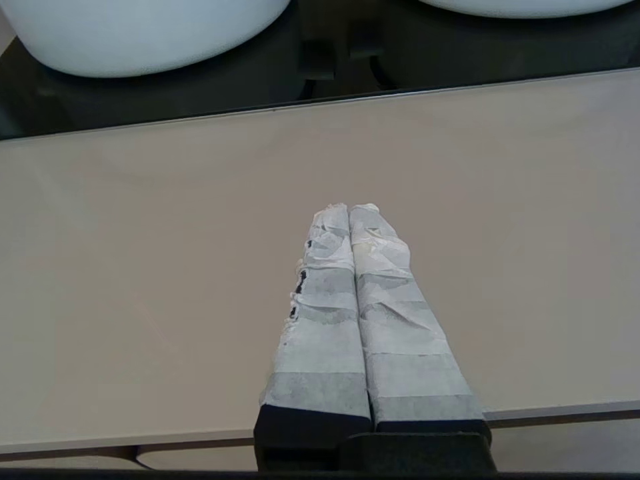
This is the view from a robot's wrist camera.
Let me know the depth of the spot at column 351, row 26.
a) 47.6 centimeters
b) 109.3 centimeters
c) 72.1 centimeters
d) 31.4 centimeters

a) 47.6 centimeters

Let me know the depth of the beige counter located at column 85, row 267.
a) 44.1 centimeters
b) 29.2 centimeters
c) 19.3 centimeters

b) 29.2 centimeters

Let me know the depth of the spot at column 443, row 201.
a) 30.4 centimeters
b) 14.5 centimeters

a) 30.4 centimeters

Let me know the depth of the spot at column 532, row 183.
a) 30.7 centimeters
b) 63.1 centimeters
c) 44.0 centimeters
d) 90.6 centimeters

a) 30.7 centimeters

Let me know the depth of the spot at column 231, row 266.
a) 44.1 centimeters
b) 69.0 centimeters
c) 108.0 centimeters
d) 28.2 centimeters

d) 28.2 centimeters

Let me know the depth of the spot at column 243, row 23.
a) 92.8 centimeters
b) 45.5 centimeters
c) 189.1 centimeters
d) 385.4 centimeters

b) 45.5 centimeters

